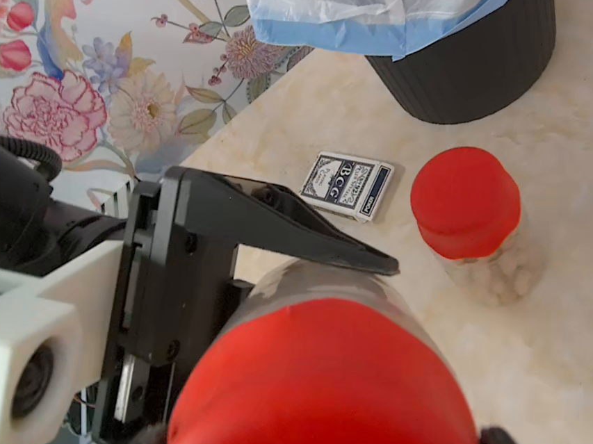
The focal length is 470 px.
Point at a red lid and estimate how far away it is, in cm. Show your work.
Pixel: (466, 193)
Edge pixels: (425, 165), (502, 242)
Apparent span = sqrt((502 - 425)**2 + (242 - 165)**2) = 109 px
Physical span ~ 7.1 cm
Depth = focal length * physical span / apparent span = 470 * 7.1 / 109 = 30.6 cm
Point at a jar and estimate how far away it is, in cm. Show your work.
Pixel: (480, 237)
Edge pixels: (438, 256), (520, 197)
Apparent span = sqrt((520 - 438)**2 + (256 - 197)**2) = 101 px
Physical span ~ 6.4 cm
Depth = focal length * physical span / apparent span = 470 * 6.4 / 101 = 29.8 cm
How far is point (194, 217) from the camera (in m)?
0.169
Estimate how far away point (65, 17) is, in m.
0.629
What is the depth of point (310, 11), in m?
0.367
